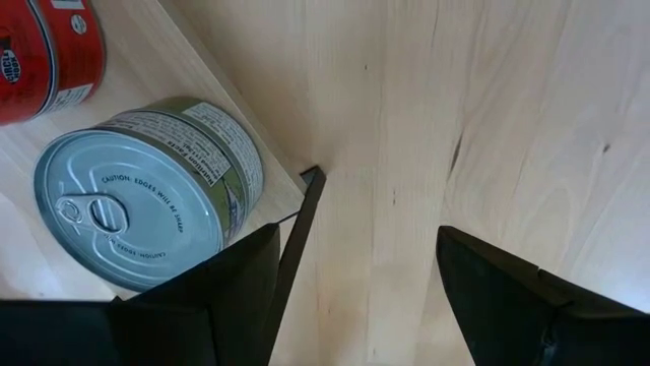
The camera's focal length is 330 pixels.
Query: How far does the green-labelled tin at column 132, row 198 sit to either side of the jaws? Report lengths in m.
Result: Left 0.095 meters
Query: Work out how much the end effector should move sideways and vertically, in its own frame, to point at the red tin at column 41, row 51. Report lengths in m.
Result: Left 0.132 meters / up 0.062 meters
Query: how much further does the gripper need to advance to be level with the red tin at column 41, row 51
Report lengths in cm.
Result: 5.2 centimeters
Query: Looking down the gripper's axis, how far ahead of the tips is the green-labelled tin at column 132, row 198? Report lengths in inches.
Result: 1.4 inches
